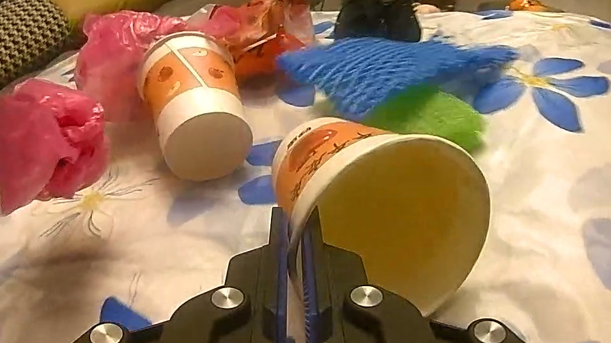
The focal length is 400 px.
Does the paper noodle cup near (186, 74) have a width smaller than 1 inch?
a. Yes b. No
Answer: b
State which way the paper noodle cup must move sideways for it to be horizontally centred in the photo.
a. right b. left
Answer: a
